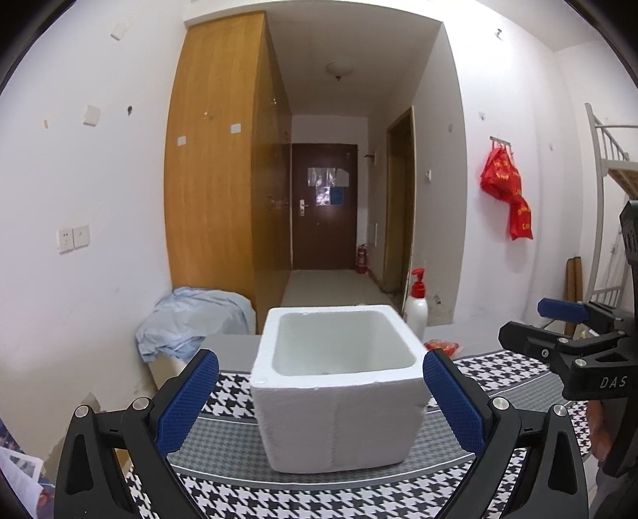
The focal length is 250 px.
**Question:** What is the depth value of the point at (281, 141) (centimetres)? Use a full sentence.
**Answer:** The point at (281, 141) is at a depth of 254.3 cm.

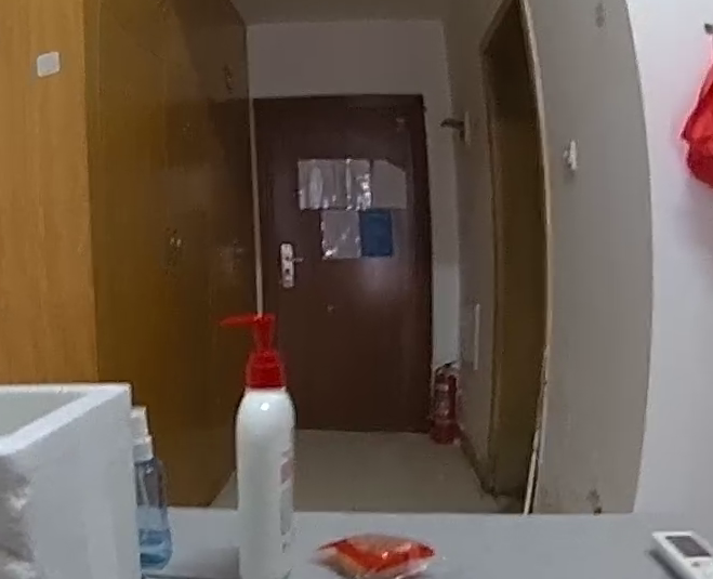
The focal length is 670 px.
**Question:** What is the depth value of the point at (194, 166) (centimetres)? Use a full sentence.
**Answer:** The point at (194, 166) is at a depth of 250.6 cm.

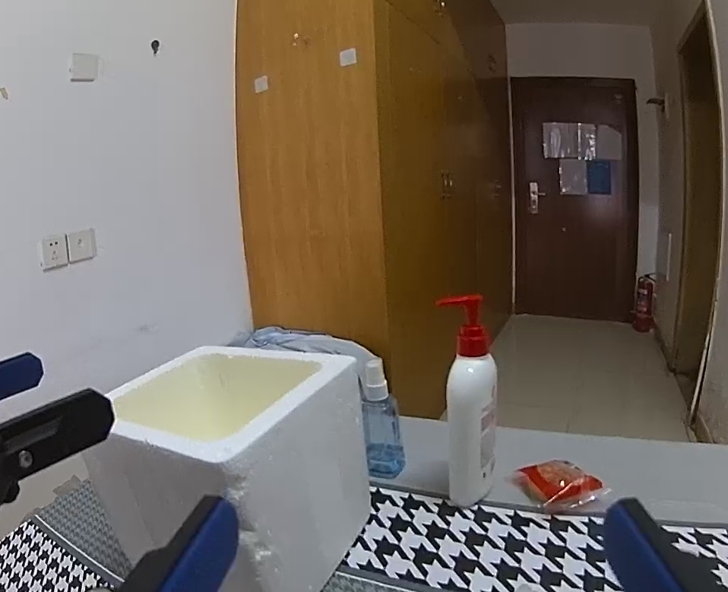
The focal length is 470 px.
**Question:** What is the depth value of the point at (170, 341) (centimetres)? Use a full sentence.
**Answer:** The point at (170, 341) is at a depth of 145.2 cm.

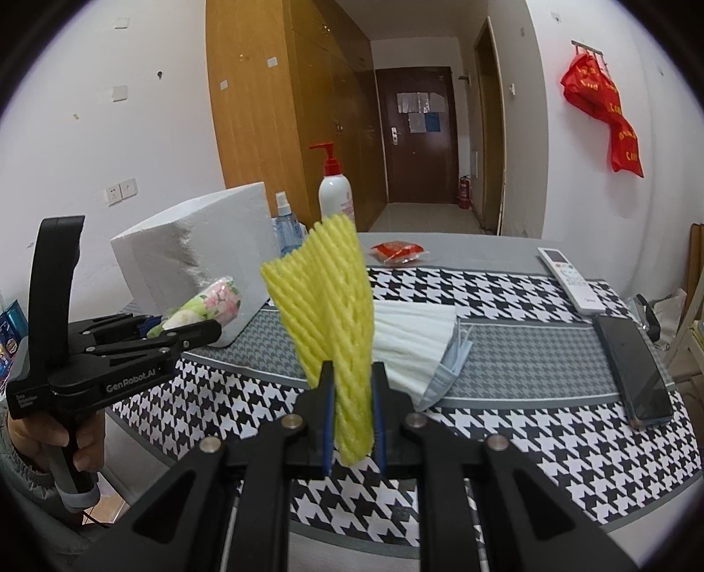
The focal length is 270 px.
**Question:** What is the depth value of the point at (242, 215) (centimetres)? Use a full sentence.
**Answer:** The point at (242, 215) is at a depth of 30.3 cm.

